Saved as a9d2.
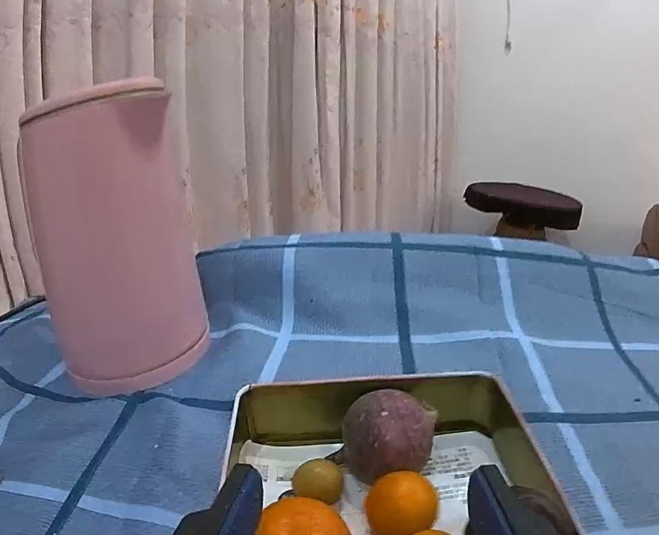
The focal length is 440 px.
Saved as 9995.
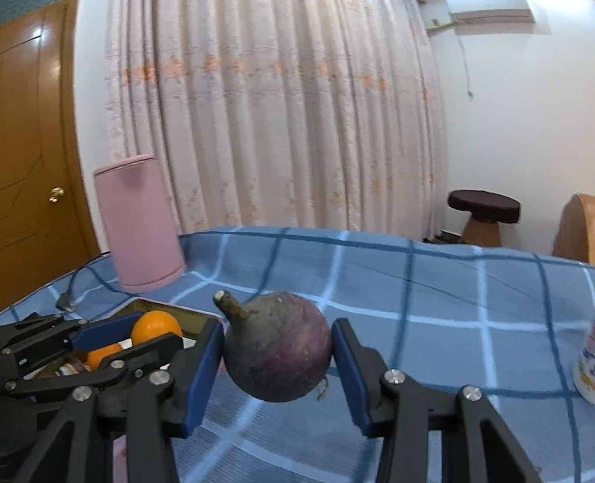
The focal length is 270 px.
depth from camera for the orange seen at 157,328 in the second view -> 0.149 metres from the camera.
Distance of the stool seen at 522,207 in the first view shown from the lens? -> 1.938 metres.
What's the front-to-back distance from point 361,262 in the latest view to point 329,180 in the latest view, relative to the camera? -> Point 329,180 in the latest view is farther by 1.057 metres.
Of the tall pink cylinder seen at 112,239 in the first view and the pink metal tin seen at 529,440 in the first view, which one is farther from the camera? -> The tall pink cylinder, I'd say.
